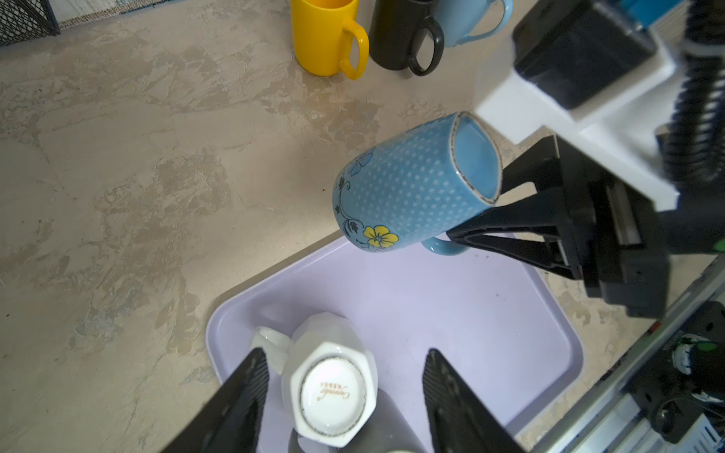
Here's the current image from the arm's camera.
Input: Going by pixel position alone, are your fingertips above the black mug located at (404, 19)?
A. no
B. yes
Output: A
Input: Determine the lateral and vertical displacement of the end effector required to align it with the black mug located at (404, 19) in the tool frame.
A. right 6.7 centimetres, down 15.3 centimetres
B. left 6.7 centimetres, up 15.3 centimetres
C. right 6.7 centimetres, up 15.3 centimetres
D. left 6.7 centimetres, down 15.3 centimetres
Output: C
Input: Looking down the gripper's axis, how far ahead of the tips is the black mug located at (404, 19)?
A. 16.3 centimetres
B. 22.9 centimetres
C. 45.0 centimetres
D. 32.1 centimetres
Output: D
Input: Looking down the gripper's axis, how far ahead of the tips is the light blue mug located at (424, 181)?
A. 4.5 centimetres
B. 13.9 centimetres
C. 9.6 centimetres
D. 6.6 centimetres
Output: D
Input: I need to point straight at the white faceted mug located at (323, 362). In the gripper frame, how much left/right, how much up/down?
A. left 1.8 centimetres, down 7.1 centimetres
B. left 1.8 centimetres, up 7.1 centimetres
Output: A
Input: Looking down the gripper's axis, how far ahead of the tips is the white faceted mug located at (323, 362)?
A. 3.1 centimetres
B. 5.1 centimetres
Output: B
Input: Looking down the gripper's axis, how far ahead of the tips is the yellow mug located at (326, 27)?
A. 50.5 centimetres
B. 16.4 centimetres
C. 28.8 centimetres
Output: C
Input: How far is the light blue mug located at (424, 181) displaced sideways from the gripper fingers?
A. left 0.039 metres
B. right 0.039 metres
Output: B
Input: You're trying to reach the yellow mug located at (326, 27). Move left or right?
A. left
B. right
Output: A
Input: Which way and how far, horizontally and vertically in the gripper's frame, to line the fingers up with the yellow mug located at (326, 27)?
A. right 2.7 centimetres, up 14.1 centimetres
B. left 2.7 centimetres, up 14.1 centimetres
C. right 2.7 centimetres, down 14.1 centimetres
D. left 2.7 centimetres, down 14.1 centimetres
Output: B
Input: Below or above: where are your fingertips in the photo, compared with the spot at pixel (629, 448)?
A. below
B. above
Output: B
